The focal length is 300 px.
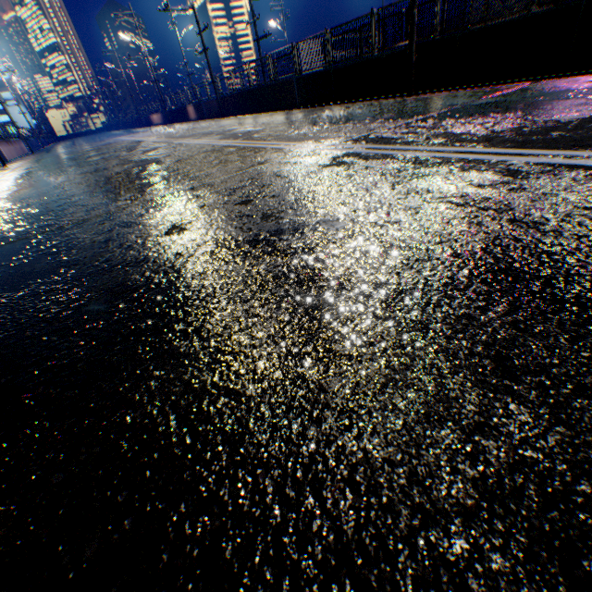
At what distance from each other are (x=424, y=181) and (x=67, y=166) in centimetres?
1151

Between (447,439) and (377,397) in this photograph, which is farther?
(377,397)

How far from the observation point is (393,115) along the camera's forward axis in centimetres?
658

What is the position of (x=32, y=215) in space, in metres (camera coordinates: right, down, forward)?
(-3.53, -1.07, 3.97)

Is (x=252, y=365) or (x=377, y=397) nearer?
(x=377, y=397)

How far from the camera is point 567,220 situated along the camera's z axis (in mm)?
1551

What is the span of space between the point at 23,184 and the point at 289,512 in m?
10.1

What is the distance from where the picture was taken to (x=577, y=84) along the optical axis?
5.73m

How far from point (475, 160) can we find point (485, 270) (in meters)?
1.97

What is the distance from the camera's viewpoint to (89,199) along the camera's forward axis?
429cm

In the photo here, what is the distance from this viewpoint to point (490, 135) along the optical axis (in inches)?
135

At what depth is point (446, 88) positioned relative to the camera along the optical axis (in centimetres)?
920

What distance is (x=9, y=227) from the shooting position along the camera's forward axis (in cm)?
364

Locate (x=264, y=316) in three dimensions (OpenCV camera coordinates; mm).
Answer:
(-140, 91, 1301)

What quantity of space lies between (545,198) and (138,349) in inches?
95.0

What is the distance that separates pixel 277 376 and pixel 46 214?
15.0ft

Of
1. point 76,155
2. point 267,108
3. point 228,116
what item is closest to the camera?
point 76,155

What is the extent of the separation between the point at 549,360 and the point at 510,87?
9.52m

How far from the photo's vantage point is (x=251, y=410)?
0.92 m

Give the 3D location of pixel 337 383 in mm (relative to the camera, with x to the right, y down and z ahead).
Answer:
(132, 280, 949)

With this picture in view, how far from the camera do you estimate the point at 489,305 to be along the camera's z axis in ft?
3.69

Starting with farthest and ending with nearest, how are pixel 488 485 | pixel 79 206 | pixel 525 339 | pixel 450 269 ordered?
pixel 79 206 > pixel 450 269 > pixel 525 339 > pixel 488 485

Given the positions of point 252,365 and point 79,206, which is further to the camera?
point 79,206
